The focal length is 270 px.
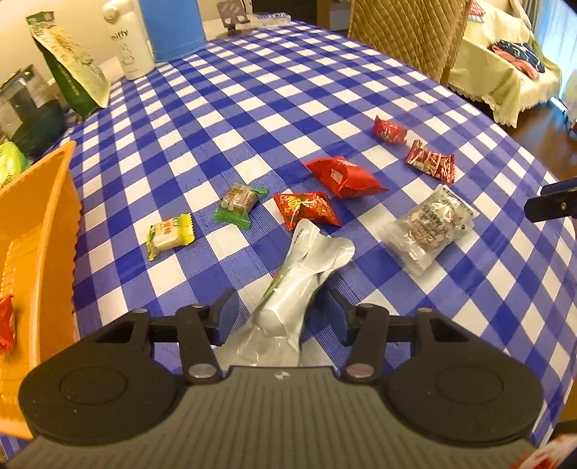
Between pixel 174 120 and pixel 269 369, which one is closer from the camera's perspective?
pixel 269 369

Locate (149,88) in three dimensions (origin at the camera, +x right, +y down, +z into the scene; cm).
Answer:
(-22.7, -24.0, 37.9)

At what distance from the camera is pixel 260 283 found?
0.607ft

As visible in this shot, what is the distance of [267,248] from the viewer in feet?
0.654

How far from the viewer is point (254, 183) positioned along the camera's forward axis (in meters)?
0.235

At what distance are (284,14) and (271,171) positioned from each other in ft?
1.856

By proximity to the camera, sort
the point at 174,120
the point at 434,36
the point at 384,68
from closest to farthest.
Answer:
the point at 174,120 → the point at 384,68 → the point at 434,36

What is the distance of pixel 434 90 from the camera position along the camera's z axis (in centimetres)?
33.2

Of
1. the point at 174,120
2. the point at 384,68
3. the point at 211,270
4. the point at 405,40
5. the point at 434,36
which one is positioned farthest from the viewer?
the point at 405,40

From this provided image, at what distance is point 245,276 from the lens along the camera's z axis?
18.9 centimetres

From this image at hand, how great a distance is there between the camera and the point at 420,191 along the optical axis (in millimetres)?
222

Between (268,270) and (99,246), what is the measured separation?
6.45 inches

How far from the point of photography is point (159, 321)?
0.291 feet

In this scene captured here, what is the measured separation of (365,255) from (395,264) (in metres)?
0.024

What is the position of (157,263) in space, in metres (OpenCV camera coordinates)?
(-0.100, 0.028, 0.199)

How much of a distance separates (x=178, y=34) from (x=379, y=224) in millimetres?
541

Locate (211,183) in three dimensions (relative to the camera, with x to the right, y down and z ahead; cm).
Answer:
(-6.4, -4.1, 24.0)

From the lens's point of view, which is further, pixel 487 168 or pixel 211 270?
pixel 487 168

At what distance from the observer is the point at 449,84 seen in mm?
1405

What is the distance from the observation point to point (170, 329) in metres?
0.088

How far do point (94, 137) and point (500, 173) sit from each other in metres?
0.551

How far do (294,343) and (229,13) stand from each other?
64.7 centimetres

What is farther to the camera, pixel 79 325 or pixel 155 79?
pixel 155 79
